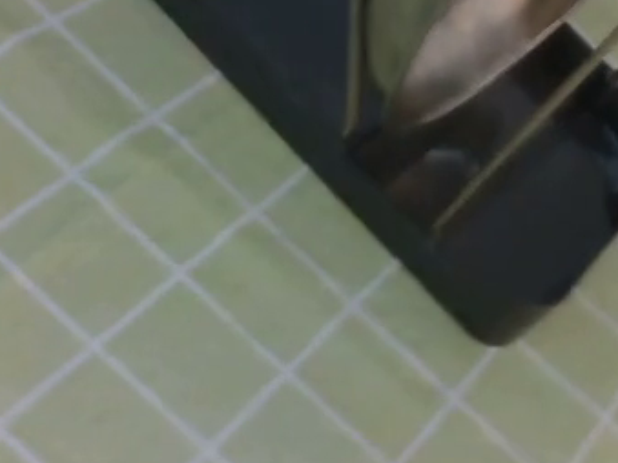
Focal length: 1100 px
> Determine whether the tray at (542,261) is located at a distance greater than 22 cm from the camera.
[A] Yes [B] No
A
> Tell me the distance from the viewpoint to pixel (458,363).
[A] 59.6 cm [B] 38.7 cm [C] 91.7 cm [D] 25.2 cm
B
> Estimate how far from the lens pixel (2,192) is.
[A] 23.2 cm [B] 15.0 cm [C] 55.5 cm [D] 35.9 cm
D
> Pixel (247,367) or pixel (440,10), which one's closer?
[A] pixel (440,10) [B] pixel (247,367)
A
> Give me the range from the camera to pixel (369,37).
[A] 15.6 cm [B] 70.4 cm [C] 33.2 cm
C
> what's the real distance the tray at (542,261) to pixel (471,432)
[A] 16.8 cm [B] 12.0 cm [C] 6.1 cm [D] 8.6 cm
D
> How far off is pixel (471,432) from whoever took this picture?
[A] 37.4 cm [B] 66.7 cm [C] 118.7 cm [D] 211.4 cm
A
